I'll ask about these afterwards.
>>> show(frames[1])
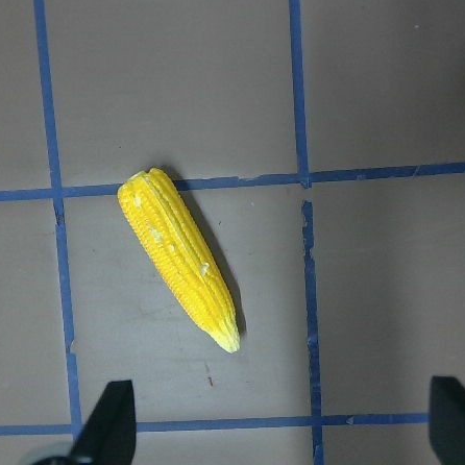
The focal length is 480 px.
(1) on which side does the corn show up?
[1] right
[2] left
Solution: 2
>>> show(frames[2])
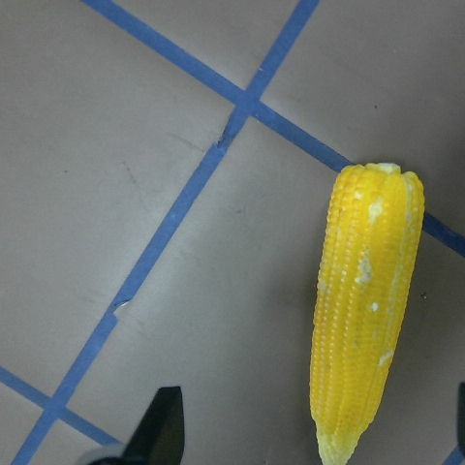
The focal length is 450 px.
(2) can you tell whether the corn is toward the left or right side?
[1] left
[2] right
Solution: 2
